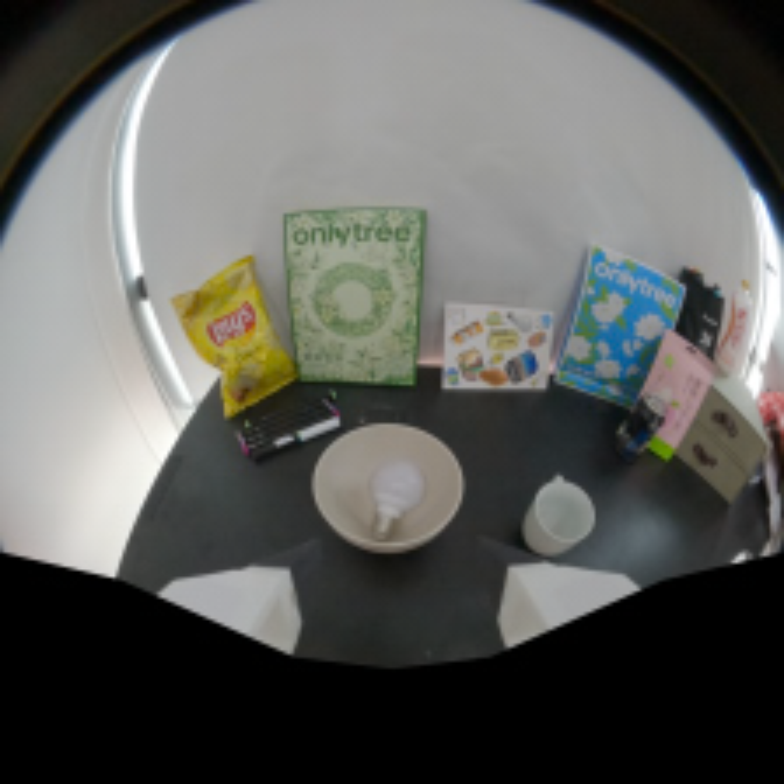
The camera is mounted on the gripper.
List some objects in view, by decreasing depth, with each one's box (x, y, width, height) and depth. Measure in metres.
white food picture card: [441, 304, 112, 88]; 0.500 m
green onlytree box: [284, 206, 143, 179]; 0.423 m
black marker pack: [234, 396, 106, 66]; 0.419 m
yellow chip bag: [172, 256, 126, 160]; 0.418 m
blue floral box: [553, 245, 133, 165]; 0.395 m
black can: [616, 396, 52, 66]; 0.341 m
beige bowl: [312, 424, 150, 129]; 0.335 m
white light bulb: [371, 462, 53, 77]; 0.331 m
white mug: [522, 476, 73, 80]; 0.300 m

